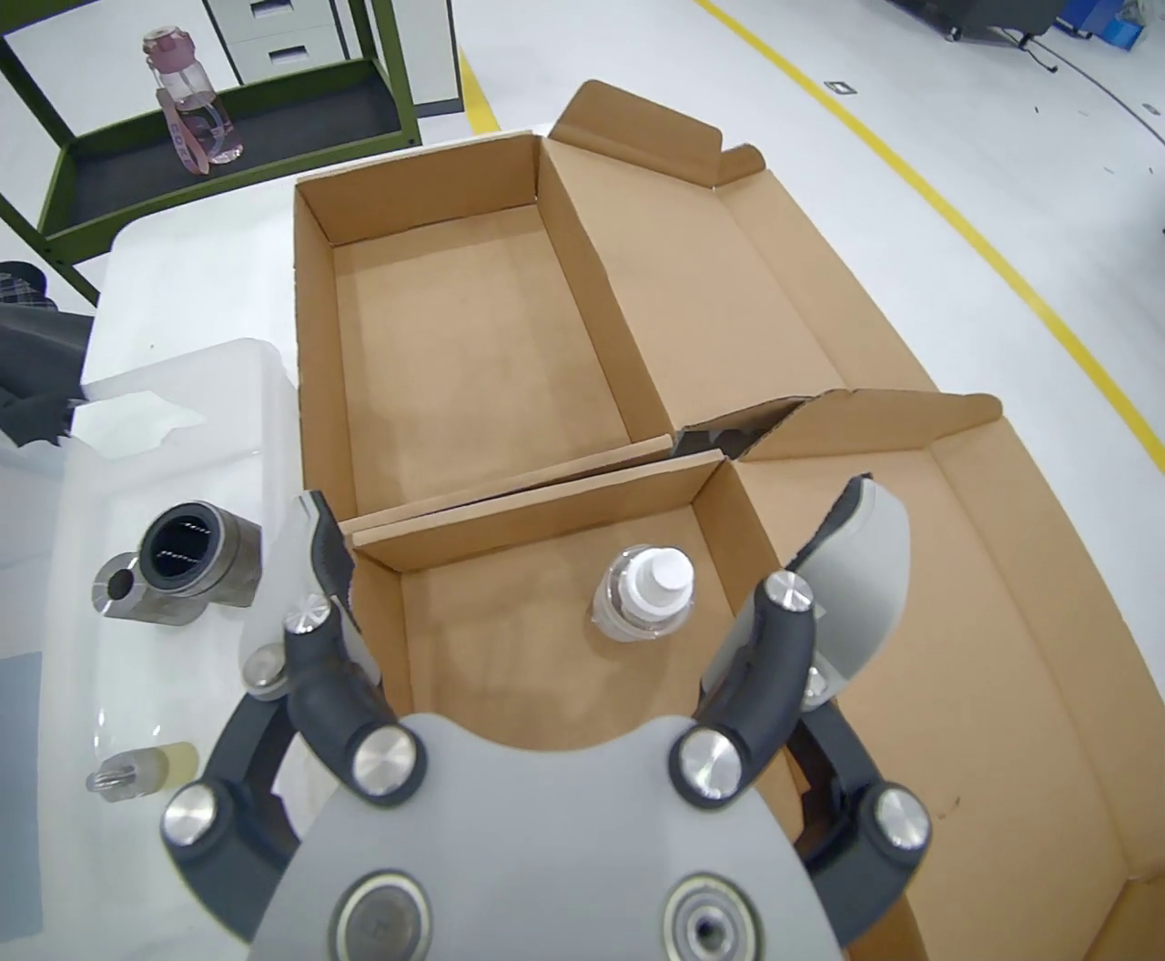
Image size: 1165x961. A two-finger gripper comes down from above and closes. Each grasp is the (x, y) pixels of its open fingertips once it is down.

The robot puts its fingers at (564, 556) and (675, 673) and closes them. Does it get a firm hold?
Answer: No

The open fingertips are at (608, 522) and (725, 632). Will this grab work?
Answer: Yes

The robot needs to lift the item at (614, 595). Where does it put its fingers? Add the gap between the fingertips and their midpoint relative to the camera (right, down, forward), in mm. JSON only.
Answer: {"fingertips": [[563, 573], [742, 605]], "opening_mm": 72, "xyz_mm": [34, 49, 171]}

